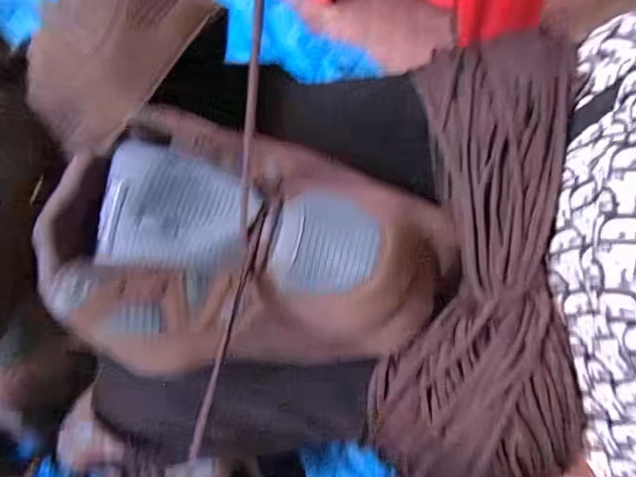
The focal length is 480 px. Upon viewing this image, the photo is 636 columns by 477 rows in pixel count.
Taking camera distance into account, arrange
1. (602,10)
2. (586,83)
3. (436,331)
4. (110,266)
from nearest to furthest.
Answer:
(110,266), (436,331), (586,83), (602,10)

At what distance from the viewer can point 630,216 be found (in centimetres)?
25.6

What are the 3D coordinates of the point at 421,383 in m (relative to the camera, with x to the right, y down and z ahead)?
(0.069, 0.097, 0.321)

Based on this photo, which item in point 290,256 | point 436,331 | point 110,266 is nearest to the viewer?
point 110,266

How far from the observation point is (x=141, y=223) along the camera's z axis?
287 millimetres

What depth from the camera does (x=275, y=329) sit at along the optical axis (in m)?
0.310

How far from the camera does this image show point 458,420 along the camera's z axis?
31.1 cm

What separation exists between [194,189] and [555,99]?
0.866 ft

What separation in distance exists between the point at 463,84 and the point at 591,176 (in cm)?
12.6

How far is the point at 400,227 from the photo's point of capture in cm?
29.8

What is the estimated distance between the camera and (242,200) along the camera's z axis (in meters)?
0.297

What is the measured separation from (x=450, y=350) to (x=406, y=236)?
8.4 centimetres

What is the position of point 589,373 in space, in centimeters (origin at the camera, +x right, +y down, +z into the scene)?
(17.6, 8.7, 30.5)

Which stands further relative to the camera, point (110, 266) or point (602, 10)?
point (602, 10)

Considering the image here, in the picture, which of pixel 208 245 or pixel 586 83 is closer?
pixel 208 245

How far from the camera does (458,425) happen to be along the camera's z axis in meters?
0.312

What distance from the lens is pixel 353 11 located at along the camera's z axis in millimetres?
835

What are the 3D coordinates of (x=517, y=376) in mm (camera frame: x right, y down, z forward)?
(127, 88, 302)

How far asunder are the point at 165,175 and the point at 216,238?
0.164 feet

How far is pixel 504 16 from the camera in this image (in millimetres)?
771

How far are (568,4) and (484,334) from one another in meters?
0.724

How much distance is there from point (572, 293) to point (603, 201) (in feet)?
0.239

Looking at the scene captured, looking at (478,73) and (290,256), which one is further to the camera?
(478,73)
